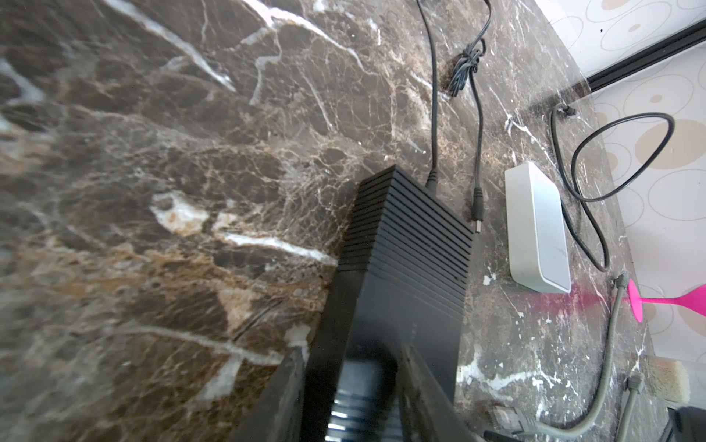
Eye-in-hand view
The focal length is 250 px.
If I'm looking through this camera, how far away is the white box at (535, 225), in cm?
Roughly 21.0 cm
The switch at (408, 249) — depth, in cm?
Roughly 11.0 cm
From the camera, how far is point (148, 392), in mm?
Roughly 75 mm
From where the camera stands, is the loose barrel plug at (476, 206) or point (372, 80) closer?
Point (372, 80)
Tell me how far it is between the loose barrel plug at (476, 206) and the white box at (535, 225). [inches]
Roughly 2.4 in
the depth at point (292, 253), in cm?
Roughly 10.8 cm
